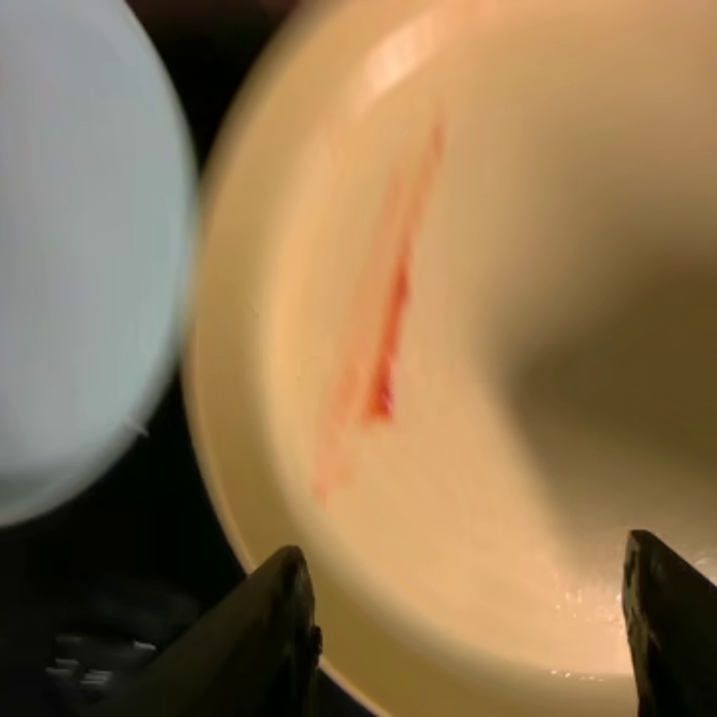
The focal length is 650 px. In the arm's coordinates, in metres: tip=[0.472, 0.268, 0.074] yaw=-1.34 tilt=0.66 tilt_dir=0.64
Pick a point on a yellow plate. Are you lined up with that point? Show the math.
Yellow plate: pixel (616, 341)
Spot straight below the gripper: (531, 541)
Error right in the image ≈ 0.022 m
Error up in the image ≈ 0.049 m
Image right, in the arm's axes = (cos(yaw), sin(yaw)) = (cos(-1.34), sin(-1.34)) = (0.229, -0.973)
Image up, in the arm's axes = (-sin(yaw), cos(yaw)) = (0.973, 0.229)
Move = error right * image right + error up * image up = 0.022 * (0.229, -0.973) + 0.049 * (0.973, 0.229) = (0.053, -0.010) m
New position = tip + move = (0.472, 0.268) + (0.053, -0.010) = (0.525, 0.258) m
Distance to move = sqrt(0.053^2 + (-0.010)^2) = 0.054 m
Lined up (within 0.02 m)? 0.054 >= 0.02, so no
